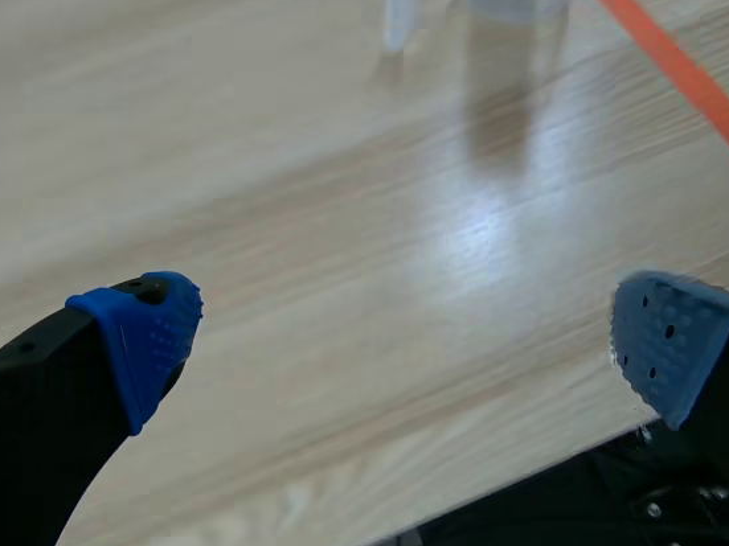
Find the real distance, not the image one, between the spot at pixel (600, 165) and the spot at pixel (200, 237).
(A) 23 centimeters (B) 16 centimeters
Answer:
(A)
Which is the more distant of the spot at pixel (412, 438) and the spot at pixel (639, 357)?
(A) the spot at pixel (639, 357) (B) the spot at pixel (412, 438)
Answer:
(B)
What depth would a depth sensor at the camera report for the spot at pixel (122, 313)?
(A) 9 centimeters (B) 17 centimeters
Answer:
(A)
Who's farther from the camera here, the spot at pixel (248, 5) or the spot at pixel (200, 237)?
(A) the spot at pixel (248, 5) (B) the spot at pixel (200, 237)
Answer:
(A)
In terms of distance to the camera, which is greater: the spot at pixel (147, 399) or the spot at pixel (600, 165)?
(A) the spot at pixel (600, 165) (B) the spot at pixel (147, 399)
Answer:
(A)
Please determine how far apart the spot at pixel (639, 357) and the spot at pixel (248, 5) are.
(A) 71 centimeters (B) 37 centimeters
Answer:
(B)
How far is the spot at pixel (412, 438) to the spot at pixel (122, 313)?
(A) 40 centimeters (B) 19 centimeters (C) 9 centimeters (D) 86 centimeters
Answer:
(B)
